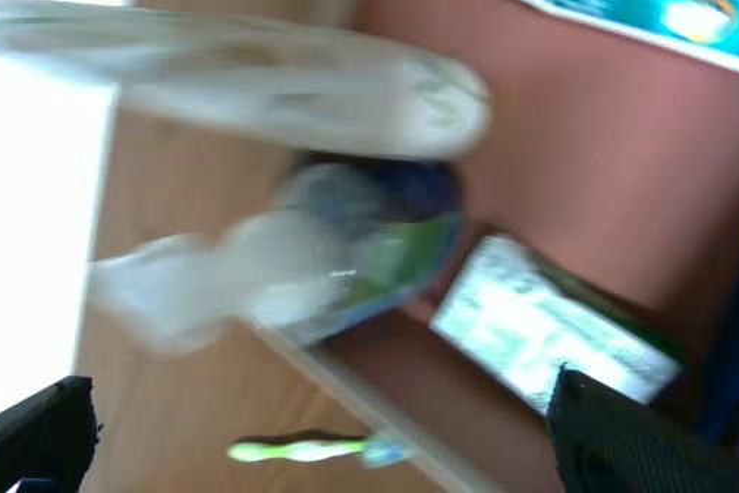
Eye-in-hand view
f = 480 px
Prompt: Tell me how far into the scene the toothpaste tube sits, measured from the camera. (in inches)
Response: 6.6

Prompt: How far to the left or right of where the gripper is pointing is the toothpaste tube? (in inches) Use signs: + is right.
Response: 5.6

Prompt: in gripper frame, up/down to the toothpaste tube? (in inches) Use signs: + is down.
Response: -2.5

